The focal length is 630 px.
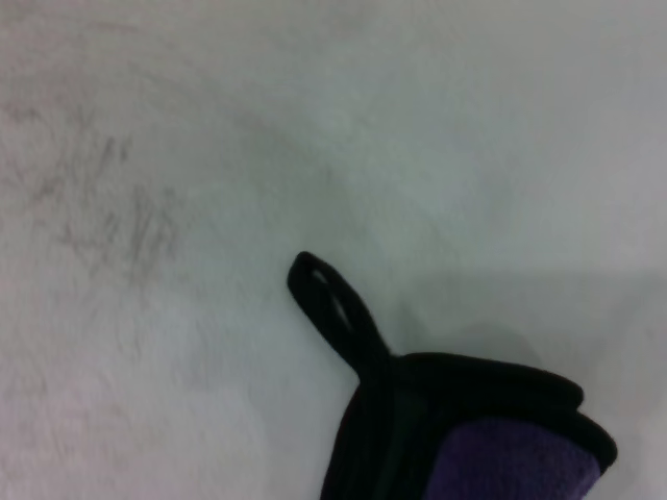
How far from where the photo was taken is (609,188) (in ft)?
0.801

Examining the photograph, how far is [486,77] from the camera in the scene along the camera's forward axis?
24.5 cm

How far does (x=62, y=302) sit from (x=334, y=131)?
0.350ft

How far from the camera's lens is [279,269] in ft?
0.692

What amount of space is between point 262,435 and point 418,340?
0.060m

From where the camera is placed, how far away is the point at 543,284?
0.229m

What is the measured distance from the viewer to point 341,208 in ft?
0.723

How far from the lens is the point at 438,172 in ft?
0.759

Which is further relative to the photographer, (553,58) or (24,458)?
(553,58)

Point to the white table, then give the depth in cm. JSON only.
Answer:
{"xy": [500, 136], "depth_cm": 24.0}

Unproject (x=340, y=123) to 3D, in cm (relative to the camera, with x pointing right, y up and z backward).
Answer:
(0.0, 4.6, -22.8)

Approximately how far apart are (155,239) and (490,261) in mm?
116

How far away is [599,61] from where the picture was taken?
0.258m

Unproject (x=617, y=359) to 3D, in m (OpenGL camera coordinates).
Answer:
(0.099, -0.039, -0.227)

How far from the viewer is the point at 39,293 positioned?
0.638 ft

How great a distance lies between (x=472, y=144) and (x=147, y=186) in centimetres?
11.8
